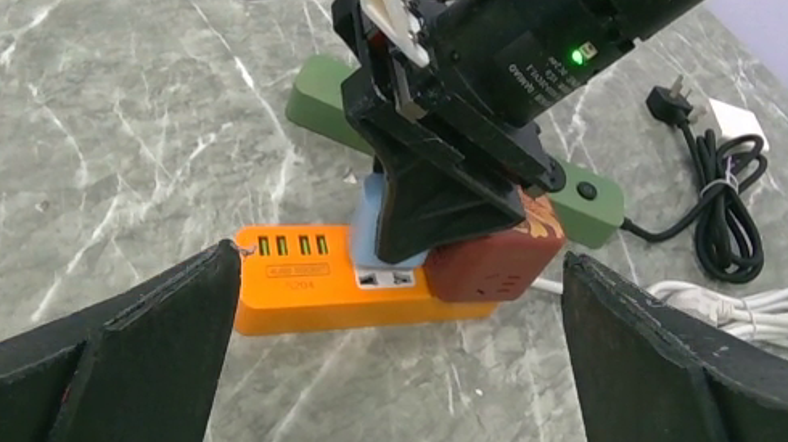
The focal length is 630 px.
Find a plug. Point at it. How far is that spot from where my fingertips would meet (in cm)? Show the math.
Where the fingertips would meet: at (399, 263), depth ≈ 14.9 cm
Plug: at (671, 108), depth ≈ 59.4 cm
Forward = object depth - fingertip depth = 59.4 - 14.9 = 44.5 cm
Right of the fingertips ≈ 24.0 cm
Down from the fingertips ≈ -9.4 cm
Straight-line distance = sqrt(forward^2 + right^2 + down^2) = sqrt(44.5^2 + 24.0^2 + (-9.4)^2) = 51.4 cm
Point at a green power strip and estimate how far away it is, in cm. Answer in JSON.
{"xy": [592, 221], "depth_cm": 44.1}
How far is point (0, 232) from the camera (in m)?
0.316
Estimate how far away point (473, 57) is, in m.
0.229
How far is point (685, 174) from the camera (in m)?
0.562
